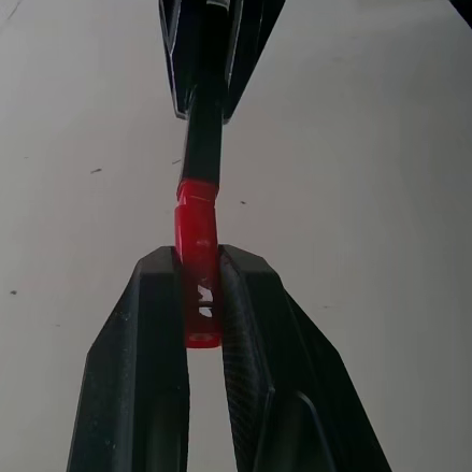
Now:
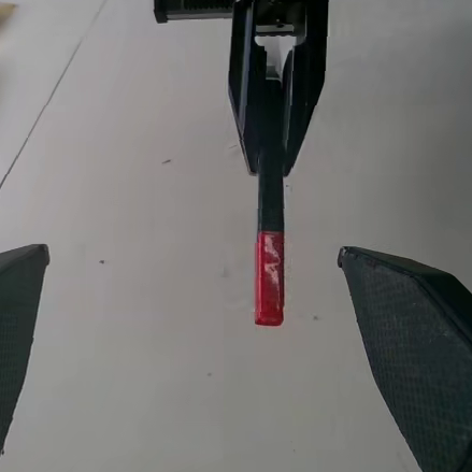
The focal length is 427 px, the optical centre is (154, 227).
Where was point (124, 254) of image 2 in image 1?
[46, 279]
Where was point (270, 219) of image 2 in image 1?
moved
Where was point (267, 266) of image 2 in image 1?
moved
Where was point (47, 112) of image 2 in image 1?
out of view
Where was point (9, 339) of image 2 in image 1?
on the gripper
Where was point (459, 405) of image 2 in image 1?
on the gripper
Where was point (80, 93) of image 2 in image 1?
out of view
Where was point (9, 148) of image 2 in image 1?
out of view
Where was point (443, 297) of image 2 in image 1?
on the gripper
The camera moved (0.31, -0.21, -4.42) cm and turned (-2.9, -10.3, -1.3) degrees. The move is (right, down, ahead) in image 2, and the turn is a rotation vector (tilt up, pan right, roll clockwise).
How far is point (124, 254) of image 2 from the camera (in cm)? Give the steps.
Same point in image 1: (46, 279)
Lens distortion: small
Without the rotation = (46, 279) rotated by (2.9, 10.3, 1.3) degrees = (124, 254)
Parallax in x = 124 - 124 = 0 px, too small to triangulate
Depth by eye ≈ 25.9 cm
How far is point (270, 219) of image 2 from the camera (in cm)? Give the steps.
Same point in image 1: it moved, so can't triangulate
Depth by eye ≈ 14.8 cm
